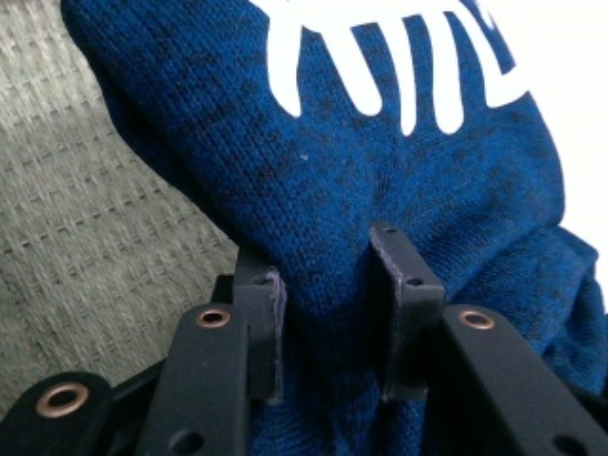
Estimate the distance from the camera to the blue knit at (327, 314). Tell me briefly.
Looks like 0.091 m.
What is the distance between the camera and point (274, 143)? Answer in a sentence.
I'd say 0.087 m.
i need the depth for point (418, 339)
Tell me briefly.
Estimated at 0.080 m.
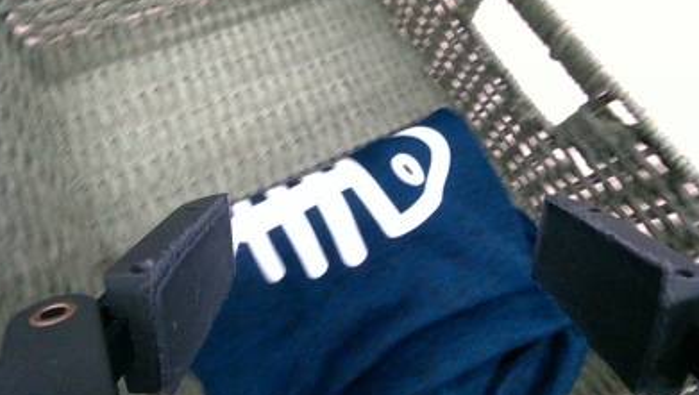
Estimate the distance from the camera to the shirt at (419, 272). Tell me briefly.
Looks like 0.190 m.
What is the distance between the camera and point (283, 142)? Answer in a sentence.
I'd say 0.264 m.
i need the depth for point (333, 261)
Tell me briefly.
Estimated at 0.184 m.
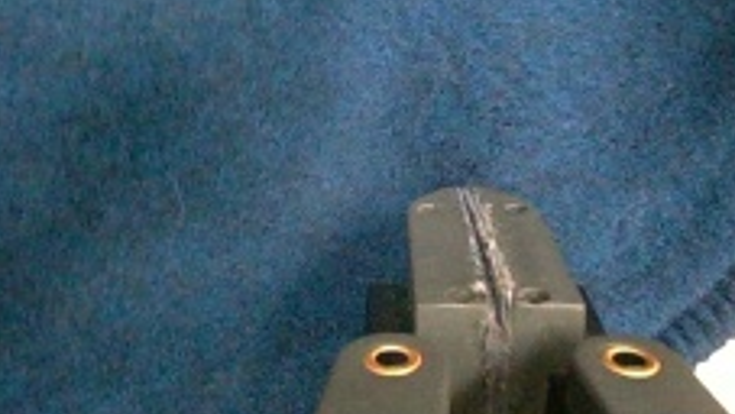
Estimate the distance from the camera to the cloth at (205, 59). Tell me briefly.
Looks like 0.108 m.
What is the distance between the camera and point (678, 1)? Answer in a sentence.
I'd say 0.129 m.
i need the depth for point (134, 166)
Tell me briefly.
Estimated at 0.109 m.
